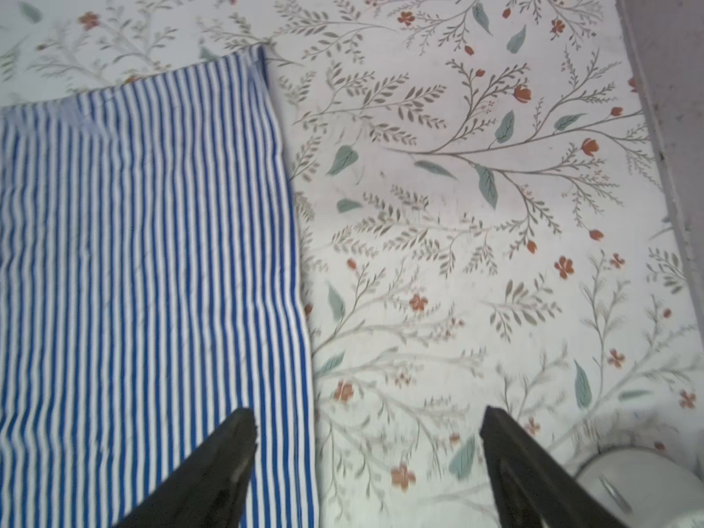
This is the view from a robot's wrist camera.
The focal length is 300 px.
The distance between the lens and pixel <246, 481> is 9.4 centimeters.
Straight-line distance, pixel <133, 464> to pixel <404, 45>: 40.7 centimeters.
From the viewpoint of this photo, pixel <463, 49> is 26.6 centimeters away.
